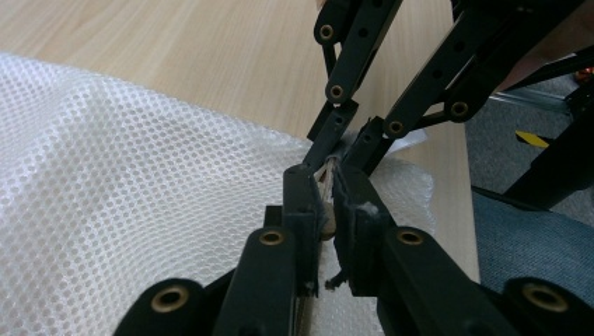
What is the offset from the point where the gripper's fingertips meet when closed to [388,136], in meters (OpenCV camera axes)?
(0.027, -0.020, 0.009)

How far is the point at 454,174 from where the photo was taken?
16.7 cm

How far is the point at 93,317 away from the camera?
0.12 m

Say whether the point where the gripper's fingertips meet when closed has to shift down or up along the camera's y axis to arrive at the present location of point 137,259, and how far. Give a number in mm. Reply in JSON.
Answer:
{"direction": "down", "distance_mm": 31}

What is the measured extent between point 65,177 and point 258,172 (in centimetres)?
8.3

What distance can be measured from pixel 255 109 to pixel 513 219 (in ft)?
0.61

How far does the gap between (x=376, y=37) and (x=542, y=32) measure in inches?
1.97

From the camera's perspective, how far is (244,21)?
0.730ft

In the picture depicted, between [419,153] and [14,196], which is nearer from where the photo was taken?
[14,196]

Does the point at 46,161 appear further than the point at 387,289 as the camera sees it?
Yes

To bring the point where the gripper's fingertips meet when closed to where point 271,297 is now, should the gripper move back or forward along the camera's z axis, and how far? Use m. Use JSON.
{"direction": "back", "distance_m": 0.063}

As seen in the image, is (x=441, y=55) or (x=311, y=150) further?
(x=311, y=150)

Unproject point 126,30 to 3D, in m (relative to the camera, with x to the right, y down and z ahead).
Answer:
(-0.116, -0.094, 0.205)

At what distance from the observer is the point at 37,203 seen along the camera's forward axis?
0.394 ft

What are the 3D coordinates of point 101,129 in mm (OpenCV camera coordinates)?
(-90, -18, 139)

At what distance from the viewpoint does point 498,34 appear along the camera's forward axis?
9.7 cm

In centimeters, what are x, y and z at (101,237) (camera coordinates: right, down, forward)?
(-8.3, 2.9, 12.8)

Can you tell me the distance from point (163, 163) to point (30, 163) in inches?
1.97

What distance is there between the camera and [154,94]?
0.484 feet

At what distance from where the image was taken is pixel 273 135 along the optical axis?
157 mm

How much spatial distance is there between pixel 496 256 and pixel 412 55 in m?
0.15

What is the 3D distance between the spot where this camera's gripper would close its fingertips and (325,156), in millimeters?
26

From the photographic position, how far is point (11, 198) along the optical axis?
4.58 inches

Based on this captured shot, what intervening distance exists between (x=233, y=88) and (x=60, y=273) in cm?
12.6

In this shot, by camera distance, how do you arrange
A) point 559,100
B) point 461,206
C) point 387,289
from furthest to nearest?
point 559,100, point 461,206, point 387,289

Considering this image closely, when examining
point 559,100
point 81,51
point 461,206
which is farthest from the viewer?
point 559,100

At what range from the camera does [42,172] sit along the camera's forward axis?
12.4 cm
